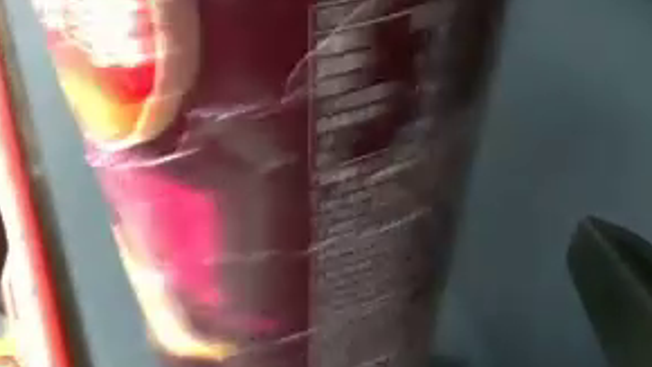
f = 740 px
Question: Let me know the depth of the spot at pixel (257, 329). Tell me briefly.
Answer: About 128 millimeters from the camera.

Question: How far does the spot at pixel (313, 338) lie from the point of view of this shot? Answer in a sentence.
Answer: The depth is 130 millimeters.

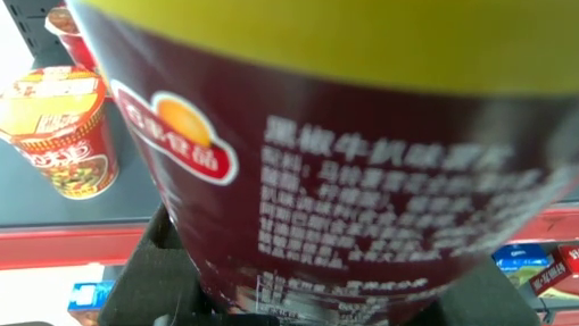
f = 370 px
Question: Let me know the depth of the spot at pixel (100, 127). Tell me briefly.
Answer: About 306 millimeters from the camera.

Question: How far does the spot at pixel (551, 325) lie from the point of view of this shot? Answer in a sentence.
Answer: The depth is 740 millimeters.

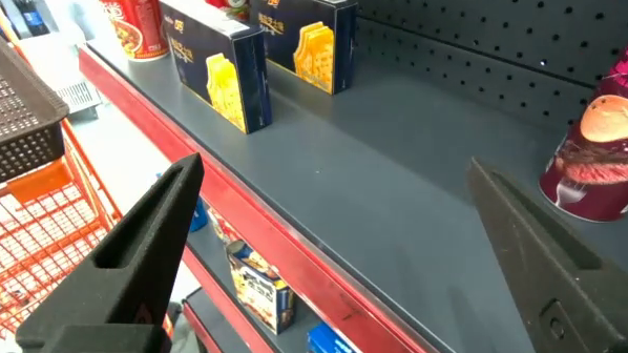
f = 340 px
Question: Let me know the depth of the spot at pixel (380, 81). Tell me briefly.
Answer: About 468 millimeters from the camera.

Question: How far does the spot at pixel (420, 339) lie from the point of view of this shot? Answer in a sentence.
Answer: The depth is 225 millimeters.

